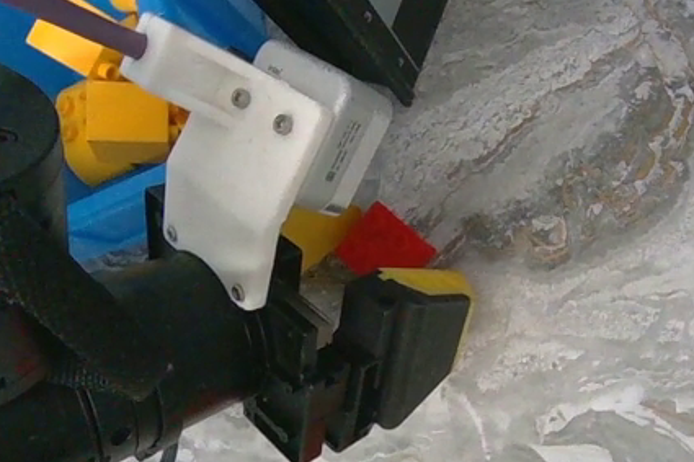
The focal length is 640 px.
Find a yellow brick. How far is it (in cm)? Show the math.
Pixel: (128, 119)
Endpoints: (87, 122), (167, 122)
Size in the image = 167 - 87 = 80 px
Physical size: about 3.8 cm
Distance from the camera = focal length * physical size / size in the image = 640 * 3.8 / 80 = 30.4 cm
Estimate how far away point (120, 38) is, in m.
0.16
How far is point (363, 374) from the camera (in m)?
0.21
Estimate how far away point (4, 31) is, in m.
0.34
